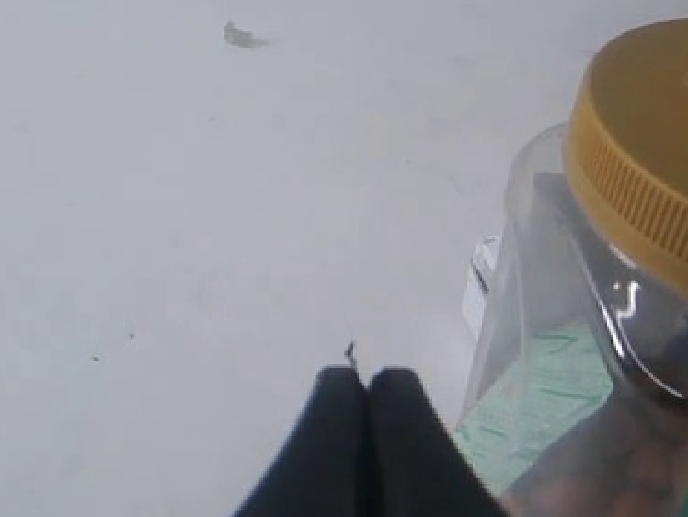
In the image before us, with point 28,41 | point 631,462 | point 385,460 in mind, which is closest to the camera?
point 385,460

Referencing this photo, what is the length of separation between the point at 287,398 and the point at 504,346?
9.8 centimetres

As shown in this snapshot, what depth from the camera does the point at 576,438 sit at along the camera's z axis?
20.8cm

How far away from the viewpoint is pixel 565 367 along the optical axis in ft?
0.689

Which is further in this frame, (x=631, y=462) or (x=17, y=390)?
(x=17, y=390)

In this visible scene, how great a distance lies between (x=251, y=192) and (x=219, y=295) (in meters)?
0.068

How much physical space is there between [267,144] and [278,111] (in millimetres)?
31

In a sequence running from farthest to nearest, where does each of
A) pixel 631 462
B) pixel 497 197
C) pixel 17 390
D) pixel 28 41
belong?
1. pixel 28 41
2. pixel 497 197
3. pixel 17 390
4. pixel 631 462

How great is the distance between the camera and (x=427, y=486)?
8.8 cm

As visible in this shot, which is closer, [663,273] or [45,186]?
[663,273]

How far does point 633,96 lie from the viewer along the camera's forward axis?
0.188m

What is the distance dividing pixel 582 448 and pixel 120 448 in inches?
6.19

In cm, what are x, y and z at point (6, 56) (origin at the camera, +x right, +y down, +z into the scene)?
(-17.8, -10.7, 47.7)

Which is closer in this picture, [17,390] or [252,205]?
[17,390]

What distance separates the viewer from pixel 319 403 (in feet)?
0.346

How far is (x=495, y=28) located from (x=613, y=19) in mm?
84

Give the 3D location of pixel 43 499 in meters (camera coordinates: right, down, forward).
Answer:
(-0.091, 0.072, 0.283)

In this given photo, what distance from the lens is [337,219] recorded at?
397 mm

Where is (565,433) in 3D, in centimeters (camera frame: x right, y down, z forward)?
(5.1, 4.0, 21.2)

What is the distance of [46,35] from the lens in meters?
0.498

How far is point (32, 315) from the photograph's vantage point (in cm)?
34.0

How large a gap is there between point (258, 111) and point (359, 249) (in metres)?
0.114

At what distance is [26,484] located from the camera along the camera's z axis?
0.287 m
